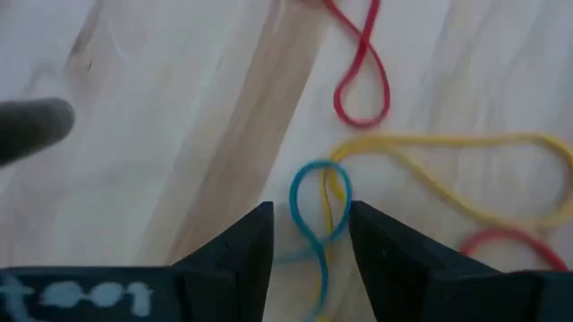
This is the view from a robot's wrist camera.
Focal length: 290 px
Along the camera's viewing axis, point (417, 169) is 11 cm out.
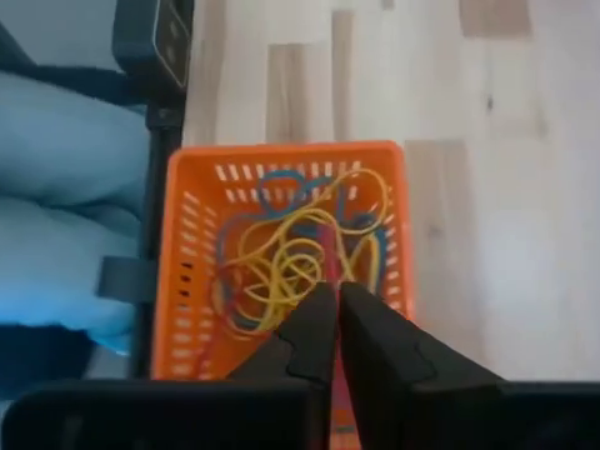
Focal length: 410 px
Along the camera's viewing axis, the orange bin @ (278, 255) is 23 cm out.
